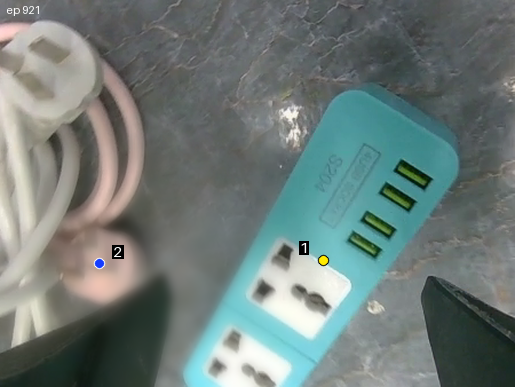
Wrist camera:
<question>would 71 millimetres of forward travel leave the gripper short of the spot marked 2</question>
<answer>Nope</answer>
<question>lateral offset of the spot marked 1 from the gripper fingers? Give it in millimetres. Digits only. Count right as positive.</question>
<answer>10</answer>
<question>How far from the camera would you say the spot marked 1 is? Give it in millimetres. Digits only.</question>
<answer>170</answer>
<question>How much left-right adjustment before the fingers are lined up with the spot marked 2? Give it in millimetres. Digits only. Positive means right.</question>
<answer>-94</answer>
